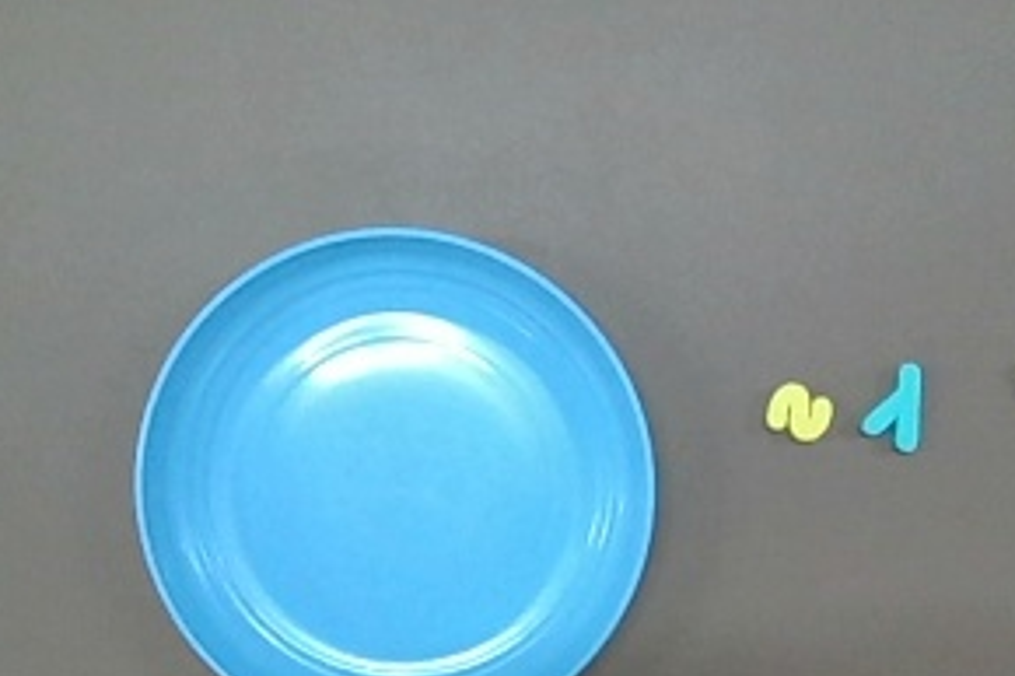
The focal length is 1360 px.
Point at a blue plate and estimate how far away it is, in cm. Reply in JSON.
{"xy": [400, 492], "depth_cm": 53.4}
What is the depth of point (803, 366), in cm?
53.6
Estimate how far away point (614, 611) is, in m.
0.523
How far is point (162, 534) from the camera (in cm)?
51.9
